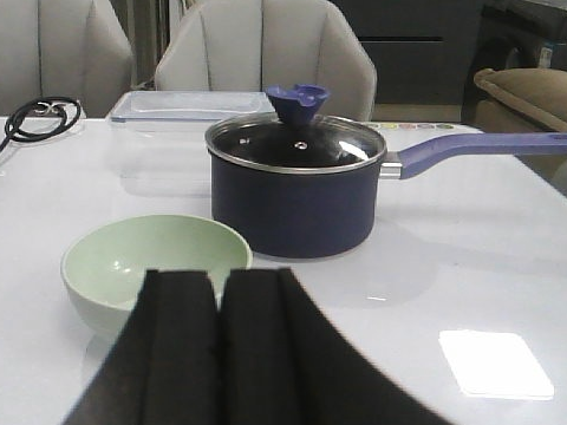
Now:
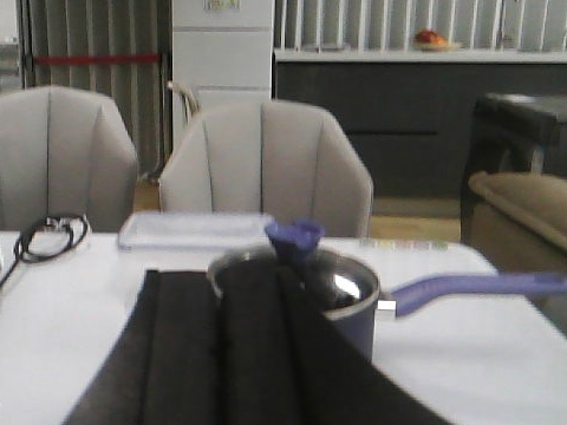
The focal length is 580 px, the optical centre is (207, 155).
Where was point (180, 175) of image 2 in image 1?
[176, 67]
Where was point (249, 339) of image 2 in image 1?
on the gripper
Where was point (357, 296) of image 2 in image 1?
[361, 156]
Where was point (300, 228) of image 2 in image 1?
[304, 91]
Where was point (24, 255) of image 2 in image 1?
[15, 134]
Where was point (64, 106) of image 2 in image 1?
[54, 0]
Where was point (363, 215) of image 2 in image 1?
[366, 103]
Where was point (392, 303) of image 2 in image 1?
[398, 165]
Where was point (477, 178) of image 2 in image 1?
[483, 75]
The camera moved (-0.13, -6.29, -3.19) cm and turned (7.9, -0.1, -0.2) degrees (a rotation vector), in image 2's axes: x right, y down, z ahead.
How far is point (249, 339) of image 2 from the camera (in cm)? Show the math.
Same point in image 1: it moves with the camera, so can't triangulate
Depth ≈ 9.4 cm
